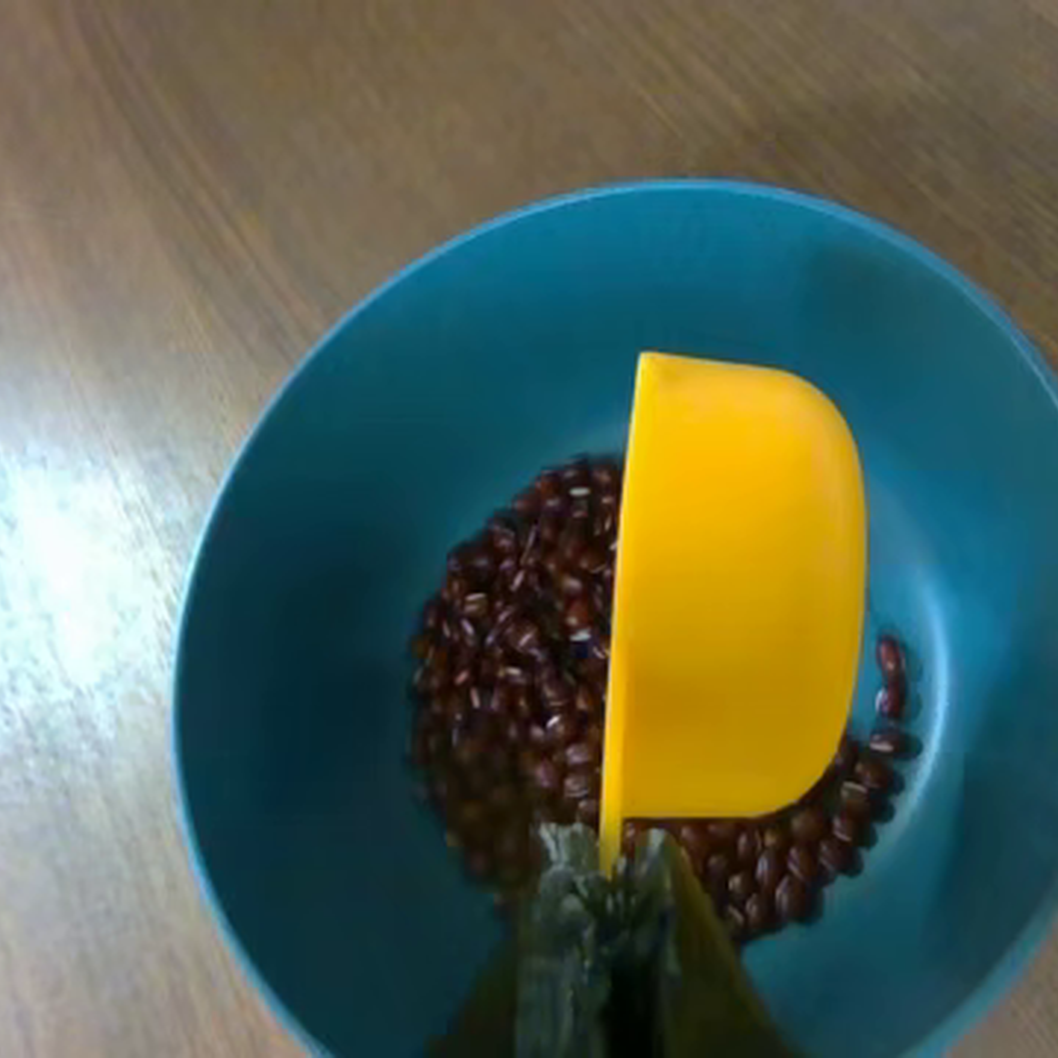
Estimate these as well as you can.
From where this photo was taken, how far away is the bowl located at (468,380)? 22.0 cm
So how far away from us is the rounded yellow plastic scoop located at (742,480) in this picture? 10.8 cm
